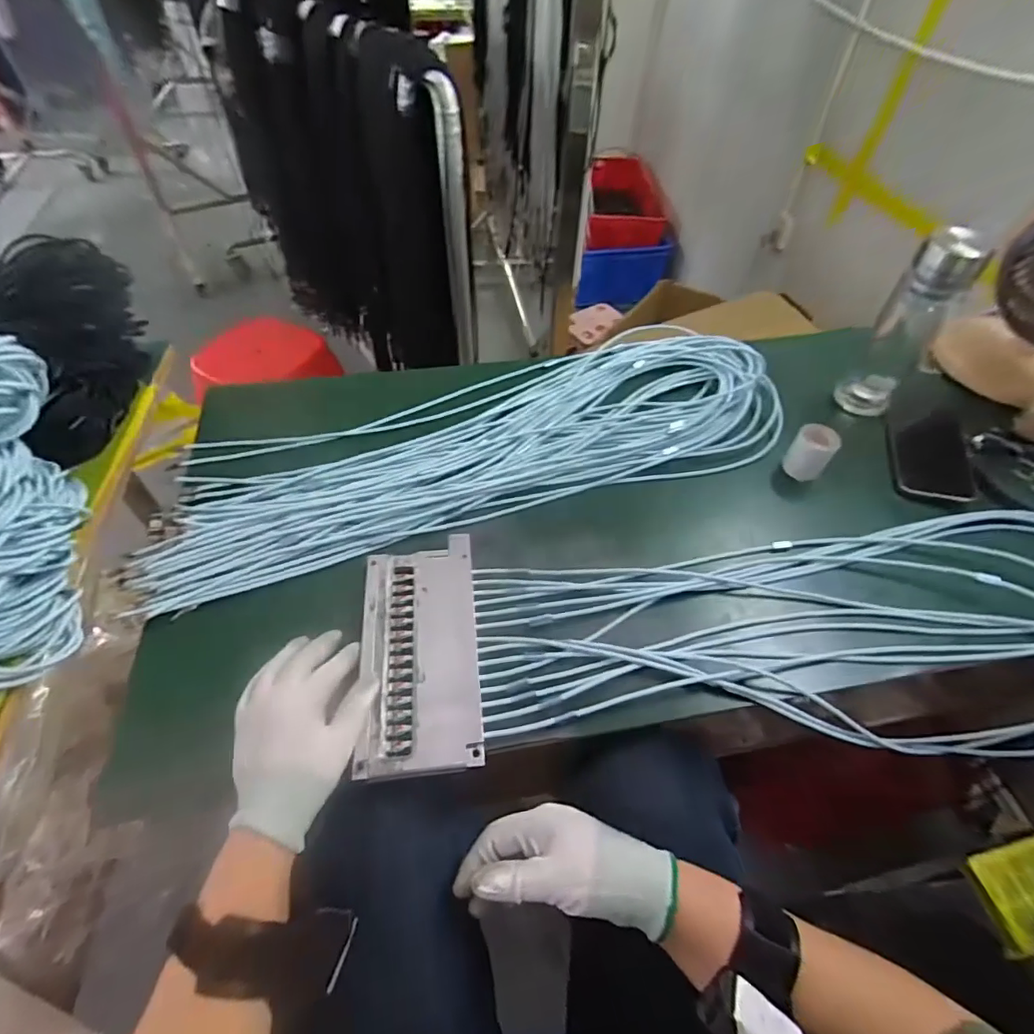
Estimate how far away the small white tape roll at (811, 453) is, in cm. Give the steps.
Edge pixels: (828, 426), (790, 479)
Real size ≈ 7.3 cm
Size in pixels = √((828 - 790)² + (479 - 426)²) = 65 px
Focal length ≈ 530 px
Distance = focal length × real size / size in pixels = 530 × 7.3 / 65 = 59.5 cm
